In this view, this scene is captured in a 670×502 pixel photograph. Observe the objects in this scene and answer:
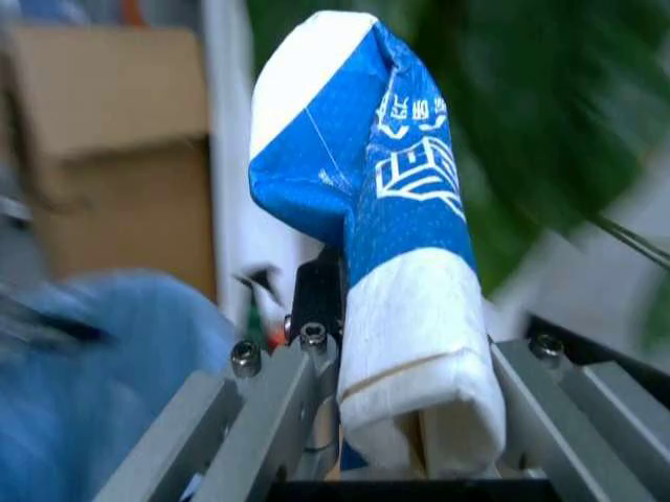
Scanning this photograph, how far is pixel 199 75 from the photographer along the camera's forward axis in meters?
0.76

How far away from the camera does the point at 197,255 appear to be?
906mm

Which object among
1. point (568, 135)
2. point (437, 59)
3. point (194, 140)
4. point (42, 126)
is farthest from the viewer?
point (194, 140)

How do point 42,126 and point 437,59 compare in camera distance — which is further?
point 42,126

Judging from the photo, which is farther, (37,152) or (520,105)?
(37,152)

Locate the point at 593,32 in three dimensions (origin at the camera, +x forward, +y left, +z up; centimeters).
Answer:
(27.2, -21.4, 13.5)

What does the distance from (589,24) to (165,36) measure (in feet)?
2.46

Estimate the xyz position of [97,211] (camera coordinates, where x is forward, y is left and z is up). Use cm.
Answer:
(70.8, 49.6, 6.7)

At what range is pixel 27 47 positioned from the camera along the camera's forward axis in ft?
1.83

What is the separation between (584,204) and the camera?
0.929 feet

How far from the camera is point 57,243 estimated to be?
2.221ft

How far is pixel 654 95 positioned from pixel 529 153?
0.09m

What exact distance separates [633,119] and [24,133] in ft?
2.85

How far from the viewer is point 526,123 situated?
30.9cm

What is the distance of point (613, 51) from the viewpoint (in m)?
0.27

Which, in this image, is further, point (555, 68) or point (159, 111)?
point (159, 111)

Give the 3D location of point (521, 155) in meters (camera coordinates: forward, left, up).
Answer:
(0.317, -0.180, 0.070)

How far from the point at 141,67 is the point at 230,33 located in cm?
19.8

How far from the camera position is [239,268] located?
0.79 metres

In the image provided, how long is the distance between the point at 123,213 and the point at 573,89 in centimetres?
81.4

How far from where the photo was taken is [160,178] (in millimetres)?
786

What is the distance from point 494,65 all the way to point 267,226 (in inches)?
21.29

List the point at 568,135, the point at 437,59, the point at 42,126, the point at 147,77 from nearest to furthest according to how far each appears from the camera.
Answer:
the point at 568,135 → the point at 437,59 → the point at 42,126 → the point at 147,77
